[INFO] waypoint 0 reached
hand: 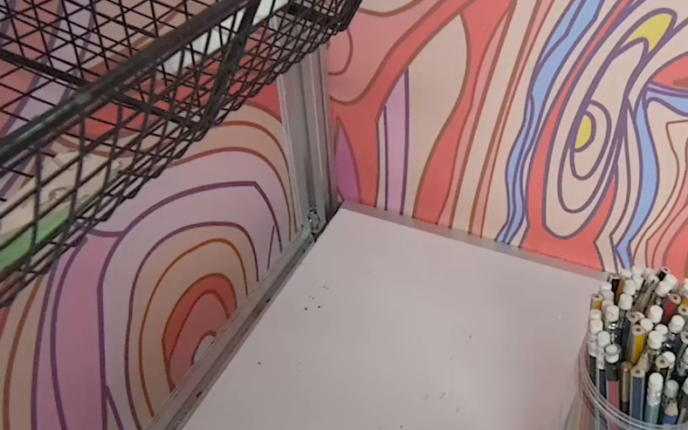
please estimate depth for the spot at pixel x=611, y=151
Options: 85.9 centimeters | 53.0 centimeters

53.0 centimeters

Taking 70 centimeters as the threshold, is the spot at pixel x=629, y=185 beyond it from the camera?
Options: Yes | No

No

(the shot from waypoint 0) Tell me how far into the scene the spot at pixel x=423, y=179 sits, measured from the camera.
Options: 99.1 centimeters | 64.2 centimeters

64.2 centimeters

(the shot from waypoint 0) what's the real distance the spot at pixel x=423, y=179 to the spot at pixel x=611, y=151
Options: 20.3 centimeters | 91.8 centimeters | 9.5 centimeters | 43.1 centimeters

20.3 centimeters

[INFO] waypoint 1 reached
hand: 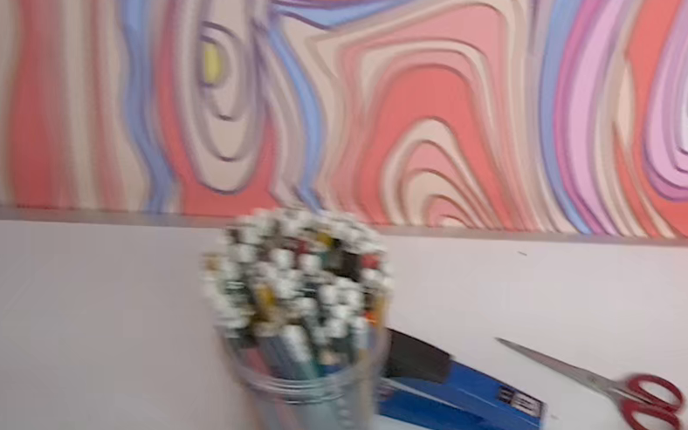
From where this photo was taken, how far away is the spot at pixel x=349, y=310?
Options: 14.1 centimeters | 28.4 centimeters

28.4 centimeters

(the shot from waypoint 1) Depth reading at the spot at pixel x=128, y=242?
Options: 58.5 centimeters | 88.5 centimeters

58.5 centimeters

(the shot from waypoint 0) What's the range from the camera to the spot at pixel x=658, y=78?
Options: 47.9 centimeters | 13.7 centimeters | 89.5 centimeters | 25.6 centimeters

47.9 centimeters

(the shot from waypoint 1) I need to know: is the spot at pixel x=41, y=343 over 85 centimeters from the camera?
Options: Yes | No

No

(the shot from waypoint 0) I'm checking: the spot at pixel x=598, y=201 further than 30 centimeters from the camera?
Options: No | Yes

Yes

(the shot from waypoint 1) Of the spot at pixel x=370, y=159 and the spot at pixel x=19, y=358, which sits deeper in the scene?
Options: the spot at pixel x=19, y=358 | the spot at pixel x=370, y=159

the spot at pixel x=370, y=159

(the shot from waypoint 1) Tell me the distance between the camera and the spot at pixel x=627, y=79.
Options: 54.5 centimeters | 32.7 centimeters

54.5 centimeters

